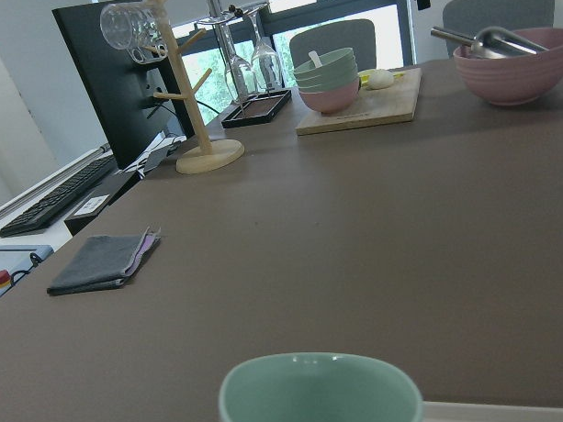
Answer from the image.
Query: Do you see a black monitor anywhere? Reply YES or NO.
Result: YES
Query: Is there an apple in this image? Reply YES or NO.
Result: NO
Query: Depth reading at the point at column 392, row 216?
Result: ~20.5 inches
